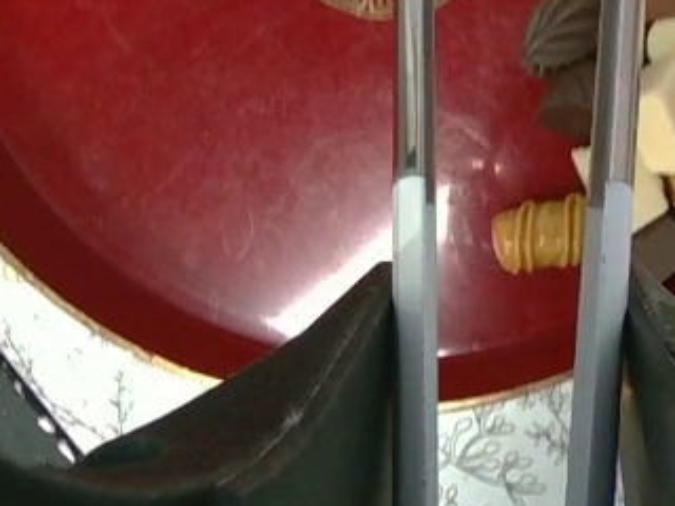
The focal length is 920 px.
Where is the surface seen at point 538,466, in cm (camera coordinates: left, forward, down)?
(-6.4, 28.6, 6.7)

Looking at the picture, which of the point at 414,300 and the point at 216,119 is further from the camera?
the point at 216,119

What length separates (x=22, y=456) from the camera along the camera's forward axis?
319 millimetres

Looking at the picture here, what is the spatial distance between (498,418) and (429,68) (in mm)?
183

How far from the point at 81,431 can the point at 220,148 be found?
101 mm

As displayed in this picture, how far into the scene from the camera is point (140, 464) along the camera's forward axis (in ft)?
0.248

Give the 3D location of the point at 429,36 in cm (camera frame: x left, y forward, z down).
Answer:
(-1.3, 12.7, -3.1)

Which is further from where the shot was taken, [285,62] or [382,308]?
[285,62]

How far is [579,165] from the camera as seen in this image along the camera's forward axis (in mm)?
259

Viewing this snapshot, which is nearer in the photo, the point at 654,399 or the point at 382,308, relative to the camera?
the point at 654,399

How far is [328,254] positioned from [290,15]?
0.075 m

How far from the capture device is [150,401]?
0.310m

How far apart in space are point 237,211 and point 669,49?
0.140m

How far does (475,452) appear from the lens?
290mm

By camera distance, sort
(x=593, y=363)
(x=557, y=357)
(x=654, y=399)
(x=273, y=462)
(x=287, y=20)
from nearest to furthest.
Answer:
(x=273, y=462), (x=654, y=399), (x=593, y=363), (x=557, y=357), (x=287, y=20)

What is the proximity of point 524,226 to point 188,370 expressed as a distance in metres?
0.103

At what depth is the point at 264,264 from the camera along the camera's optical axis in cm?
29.4

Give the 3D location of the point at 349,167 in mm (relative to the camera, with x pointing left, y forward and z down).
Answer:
(-4, 286, -27)

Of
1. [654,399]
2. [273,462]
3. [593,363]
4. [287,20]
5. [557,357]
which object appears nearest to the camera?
[273,462]

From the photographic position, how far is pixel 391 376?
12.5cm

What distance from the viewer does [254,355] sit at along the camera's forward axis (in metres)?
0.288

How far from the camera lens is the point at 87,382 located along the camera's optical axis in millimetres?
313

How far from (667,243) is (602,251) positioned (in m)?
0.139
